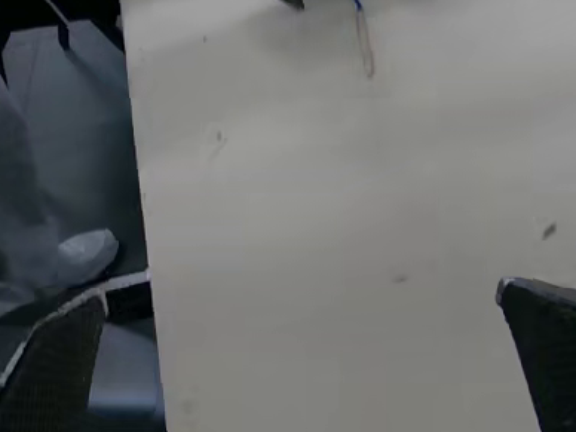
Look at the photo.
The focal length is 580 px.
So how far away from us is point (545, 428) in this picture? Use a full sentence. The z-distance from the camera to point (545, 428) is 92 mm.
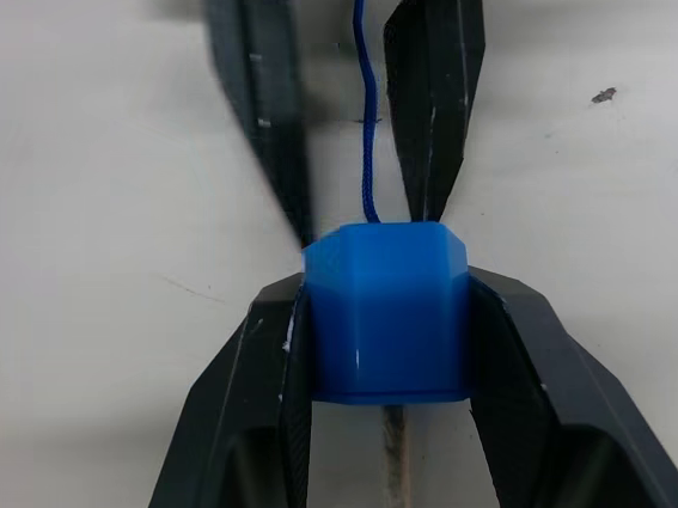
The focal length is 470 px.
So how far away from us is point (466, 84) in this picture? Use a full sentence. The z-distance from the camera to point (466, 84) is 93 mm.
